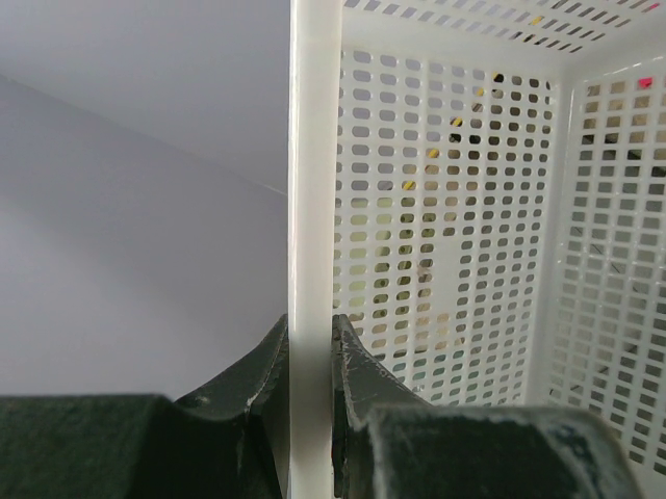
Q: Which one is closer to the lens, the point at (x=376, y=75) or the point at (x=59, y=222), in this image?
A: point at (x=376, y=75)
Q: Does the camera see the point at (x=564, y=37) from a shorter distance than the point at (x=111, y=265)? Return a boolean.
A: true
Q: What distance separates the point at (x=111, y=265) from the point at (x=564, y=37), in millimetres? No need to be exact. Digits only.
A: 707
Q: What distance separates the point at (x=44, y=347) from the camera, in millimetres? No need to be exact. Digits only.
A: 596
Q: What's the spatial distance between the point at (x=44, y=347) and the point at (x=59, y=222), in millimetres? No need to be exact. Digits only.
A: 209
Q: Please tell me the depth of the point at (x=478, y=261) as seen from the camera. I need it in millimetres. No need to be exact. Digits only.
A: 266
